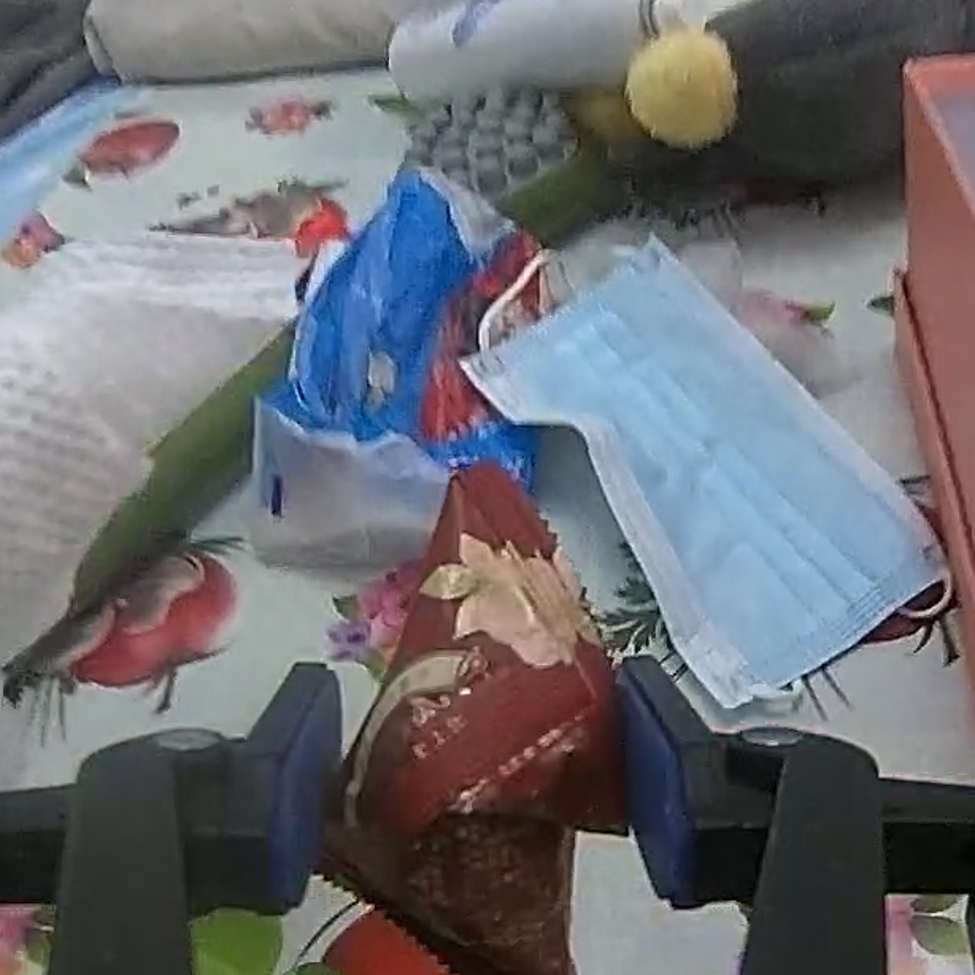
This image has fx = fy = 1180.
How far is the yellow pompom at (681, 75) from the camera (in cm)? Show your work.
True span ≈ 5.2 cm
Endpoints: (681, 27), (681, 148)
Apparent span = 148 − 27 = 121 px
Depth = focal length × true span ÷ apparent span = 1180 × 5.2 ÷ 121 = 50.7 cm
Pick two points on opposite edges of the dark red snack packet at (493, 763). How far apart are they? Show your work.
True span ≈ 5.1 cm
Endpoints: (442, 939), (558, 546)
Apparent span = √((558 − 442)² + (939 − 546)²) = 410 px
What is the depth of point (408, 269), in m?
0.444
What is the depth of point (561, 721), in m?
0.134
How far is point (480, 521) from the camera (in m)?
0.148
